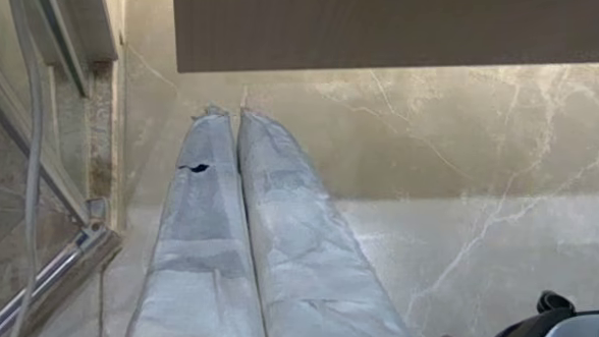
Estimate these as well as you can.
<question>How far do you reckon the surface at (57, 273) is from the surface at (158, 43) (inches)?</question>
<answer>Around 10.7in.</answer>
<question>Is the surface at (3, 119) at less than 23in from the camera?</question>
<answer>Yes.</answer>
<question>Let me know the depth of the surface at (158, 43). (Unit: inches)</question>
<answer>The depth is 27.2in.</answer>
<question>Could you estimate how far the surface at (591, 318) is from the camera (inches)?</question>
<answer>Maybe 16.2in.</answer>
<question>Tell me the distance from the viewpoint to the surface at (478, 287). (Unit: inches)</question>
<answer>That's 26.3in.</answer>
<question>Distance from the surface at (591, 318) to the surface at (3, 119) (inches)?</question>
<answer>My estimate is 13.7in.</answer>
<question>How far into the scene is the surface at (144, 218), counting from the camera (inches)?</question>
<answer>The surface at (144, 218) sits about 24.9in away.</answer>
